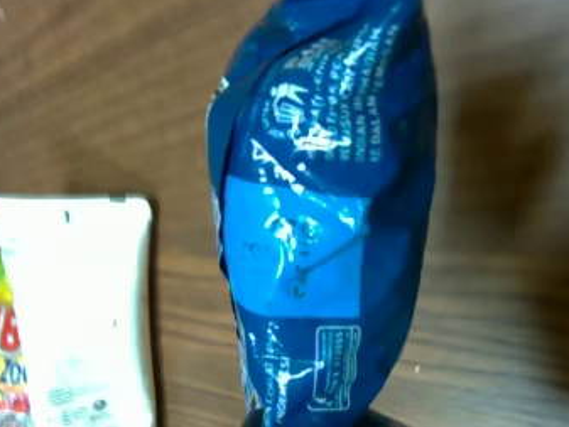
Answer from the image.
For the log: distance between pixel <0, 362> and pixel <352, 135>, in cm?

around 30.9 cm

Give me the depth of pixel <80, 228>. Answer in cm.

around 25.6 cm

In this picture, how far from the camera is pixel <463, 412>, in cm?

around 20.1 cm

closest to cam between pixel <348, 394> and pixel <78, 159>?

pixel <348, 394>

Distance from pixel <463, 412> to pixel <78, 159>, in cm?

around 21.7 cm

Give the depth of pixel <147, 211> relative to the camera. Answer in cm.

around 25.5 cm

